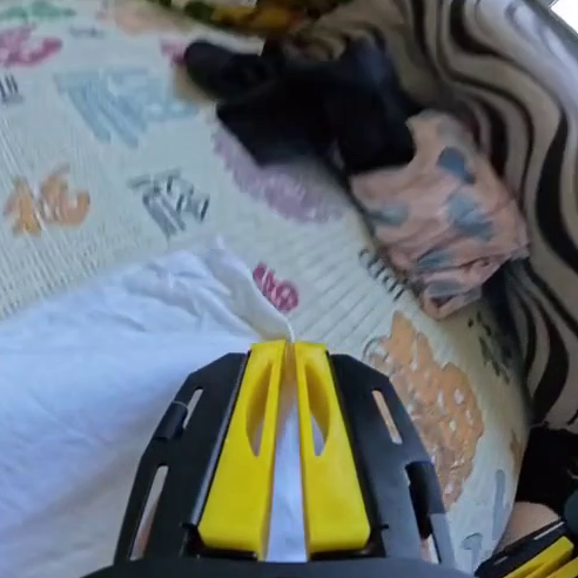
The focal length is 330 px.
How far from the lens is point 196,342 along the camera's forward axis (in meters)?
0.228

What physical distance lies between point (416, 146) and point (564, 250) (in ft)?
0.818

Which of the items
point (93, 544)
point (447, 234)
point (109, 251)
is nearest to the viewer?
point (93, 544)

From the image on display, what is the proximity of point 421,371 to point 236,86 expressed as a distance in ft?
1.419

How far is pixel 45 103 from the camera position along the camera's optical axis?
27.9 cm

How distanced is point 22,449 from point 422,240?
43.1 cm

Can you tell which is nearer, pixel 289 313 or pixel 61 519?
pixel 61 519

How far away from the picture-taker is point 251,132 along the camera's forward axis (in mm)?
395

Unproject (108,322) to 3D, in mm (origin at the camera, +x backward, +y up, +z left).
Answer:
(-204, -20, 122)

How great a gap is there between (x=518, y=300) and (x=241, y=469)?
517 mm

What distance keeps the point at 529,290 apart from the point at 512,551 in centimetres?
35.3

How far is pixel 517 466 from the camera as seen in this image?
341mm

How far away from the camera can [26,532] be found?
0.112m

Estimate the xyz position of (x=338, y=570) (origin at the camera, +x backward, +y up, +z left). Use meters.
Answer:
(-0.043, -0.047, -0.009)

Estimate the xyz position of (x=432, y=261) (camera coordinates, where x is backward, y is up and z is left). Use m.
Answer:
(-0.398, 0.038, -0.182)

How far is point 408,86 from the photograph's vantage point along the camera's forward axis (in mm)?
589

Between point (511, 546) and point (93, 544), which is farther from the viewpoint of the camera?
point (511, 546)

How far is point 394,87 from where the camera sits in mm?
416

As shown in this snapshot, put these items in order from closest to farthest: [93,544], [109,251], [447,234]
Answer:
[93,544] → [109,251] → [447,234]

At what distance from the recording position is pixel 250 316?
0.262m

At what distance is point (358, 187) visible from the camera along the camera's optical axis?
1.438 feet

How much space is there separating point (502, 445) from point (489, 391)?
75mm

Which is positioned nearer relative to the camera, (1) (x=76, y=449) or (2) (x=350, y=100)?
(1) (x=76, y=449)
